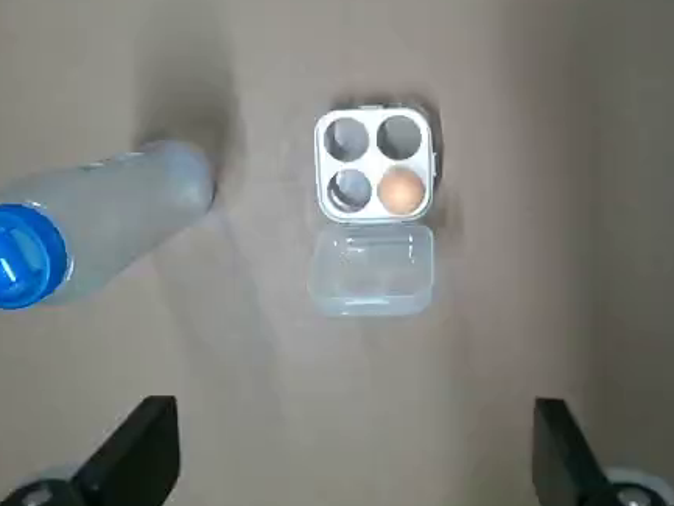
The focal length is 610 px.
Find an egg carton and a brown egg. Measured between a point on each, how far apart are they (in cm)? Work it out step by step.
Egg carton: pixel (363, 140), depth ≈ 55.3 cm
Brown egg: pixel (400, 187), depth ≈ 53.4 cm
Offset in the image plane ≈ 5.5 cm
Depth offset = 55.3 - 53.4 = 1.9 cm
Total distance = √(offset in the image plane² + depth offset²) = √(5.5² + 1.9²) = 5.8 cm
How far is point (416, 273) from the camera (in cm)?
50.5
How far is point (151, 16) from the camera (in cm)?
55.4
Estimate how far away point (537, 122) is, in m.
0.556
